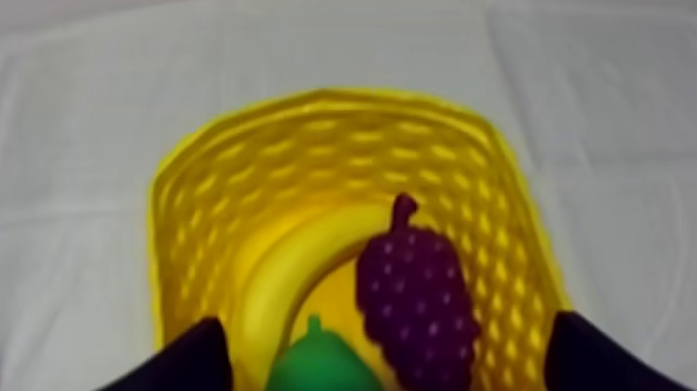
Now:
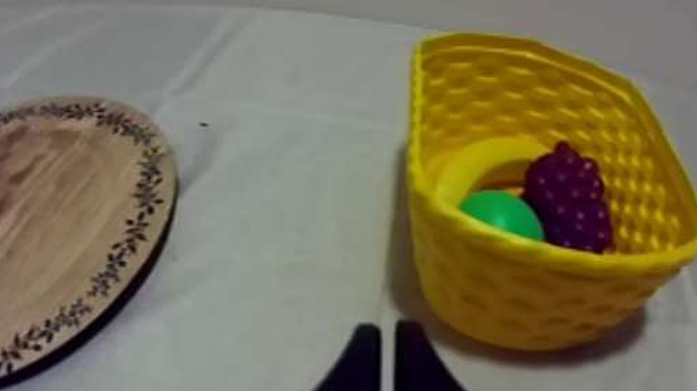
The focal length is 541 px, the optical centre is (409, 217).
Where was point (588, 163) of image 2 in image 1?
[438, 243]
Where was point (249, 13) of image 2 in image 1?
[17, 42]
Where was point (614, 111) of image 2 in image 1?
[468, 151]
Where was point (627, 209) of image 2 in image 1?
[496, 300]
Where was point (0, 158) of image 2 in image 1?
out of view
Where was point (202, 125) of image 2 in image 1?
out of view
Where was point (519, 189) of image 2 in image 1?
[358, 266]
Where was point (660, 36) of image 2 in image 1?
out of view
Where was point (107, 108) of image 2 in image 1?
out of view
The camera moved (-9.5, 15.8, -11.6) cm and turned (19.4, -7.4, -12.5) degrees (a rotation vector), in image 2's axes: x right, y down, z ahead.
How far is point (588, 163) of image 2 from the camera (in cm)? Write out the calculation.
Same point in image 1: (438, 243)
Lens distortion: too large to triangulate
Depth ≈ 38.6 cm
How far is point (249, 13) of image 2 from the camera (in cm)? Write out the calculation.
Same point in image 1: (17, 42)
Lens distortion: too large to triangulate
Depth ≈ 59.9 cm
